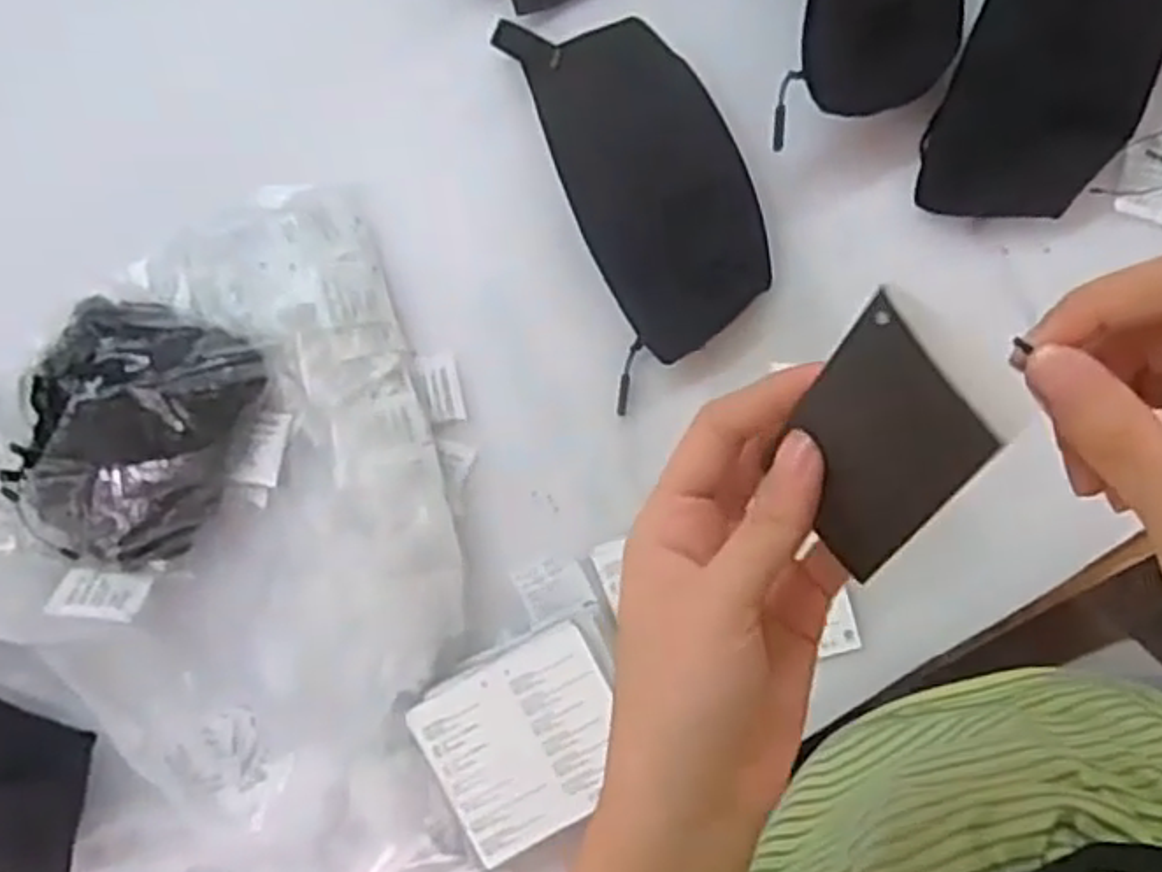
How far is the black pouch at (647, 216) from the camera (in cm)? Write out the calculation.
Edge pixels: (492, 34), (624, 415)
Actual span ≈ 22.6 cm
Apparent span = √((624 − 492)² + (415 − 34)²) = 403 px
Focal length ≈ 1060 px
Distance from the camera = focal length × actual span / apparent span = 1060 × 22.6 / 403 = 59.4 cm
